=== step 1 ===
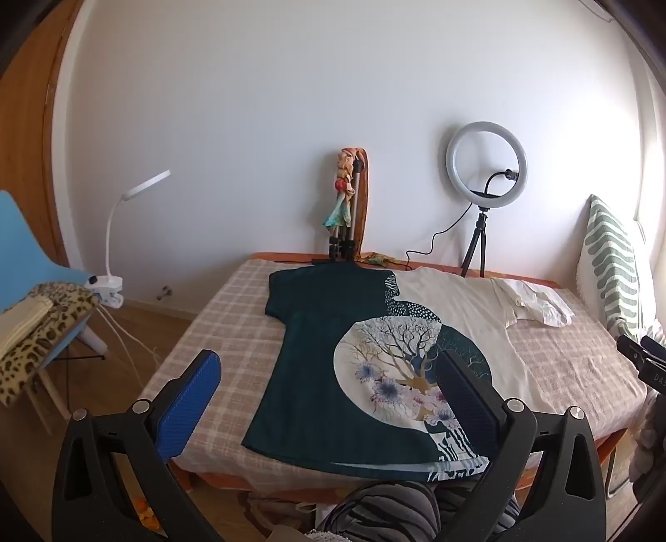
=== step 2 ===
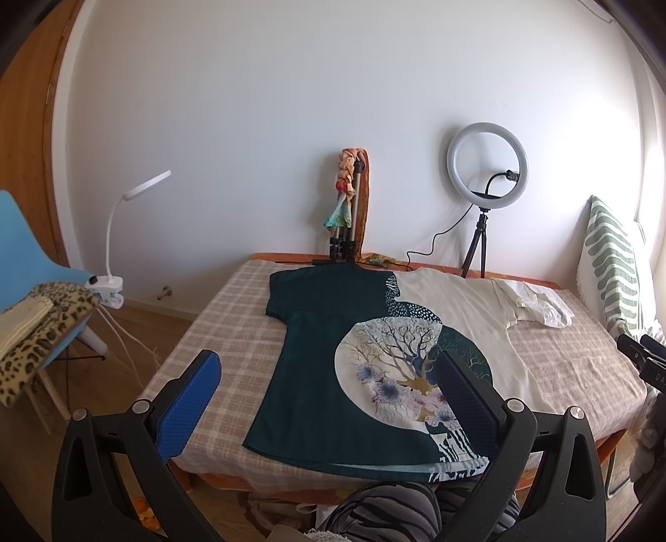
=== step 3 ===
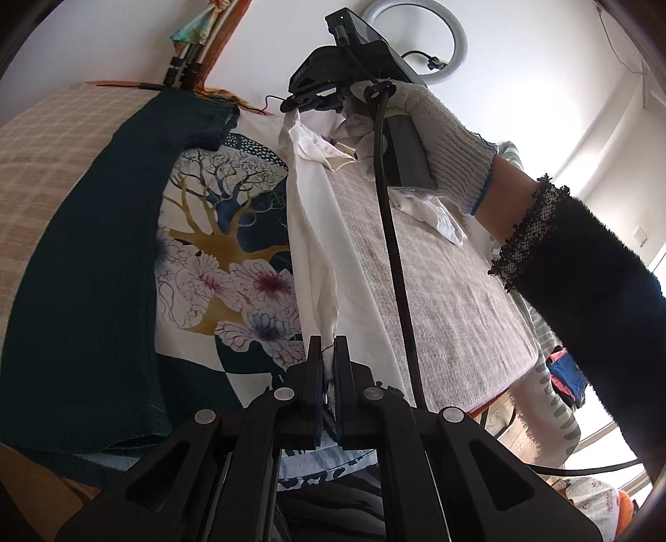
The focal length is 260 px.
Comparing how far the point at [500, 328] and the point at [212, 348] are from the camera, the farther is the point at [500, 328].
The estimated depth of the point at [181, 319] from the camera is 12.0 cm.
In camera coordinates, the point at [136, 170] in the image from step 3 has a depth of 15.6 cm.
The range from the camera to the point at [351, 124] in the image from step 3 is 18.9 cm.
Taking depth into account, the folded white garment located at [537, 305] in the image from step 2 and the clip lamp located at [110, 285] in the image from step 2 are 103.7 cm apart.
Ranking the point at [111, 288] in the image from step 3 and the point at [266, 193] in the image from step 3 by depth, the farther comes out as the point at [266, 193] in the image from step 3.
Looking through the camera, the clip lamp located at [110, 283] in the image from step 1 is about 43.7 cm away.
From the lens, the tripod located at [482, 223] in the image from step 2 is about 63.5 cm away.
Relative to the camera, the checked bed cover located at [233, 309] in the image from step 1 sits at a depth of 52.0 cm.
